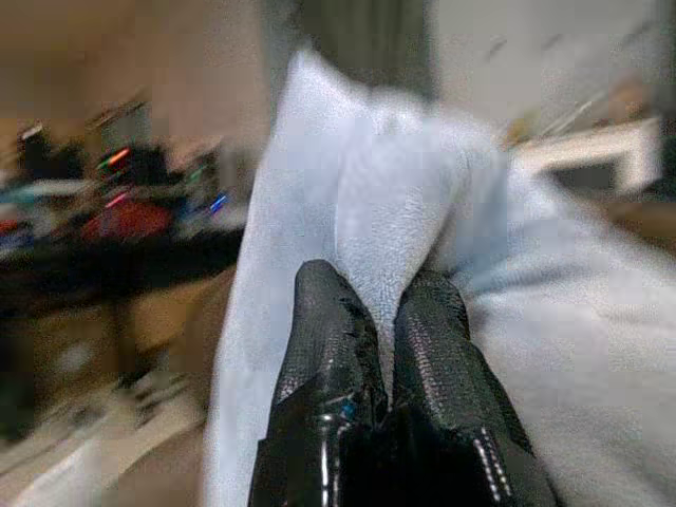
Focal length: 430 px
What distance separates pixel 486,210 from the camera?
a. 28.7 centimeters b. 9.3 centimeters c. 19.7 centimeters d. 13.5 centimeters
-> b
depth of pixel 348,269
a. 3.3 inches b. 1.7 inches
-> a
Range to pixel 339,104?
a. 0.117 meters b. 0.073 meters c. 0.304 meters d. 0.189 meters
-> a
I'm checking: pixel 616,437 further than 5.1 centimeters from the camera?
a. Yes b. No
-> a
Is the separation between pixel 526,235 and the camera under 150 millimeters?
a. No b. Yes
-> b
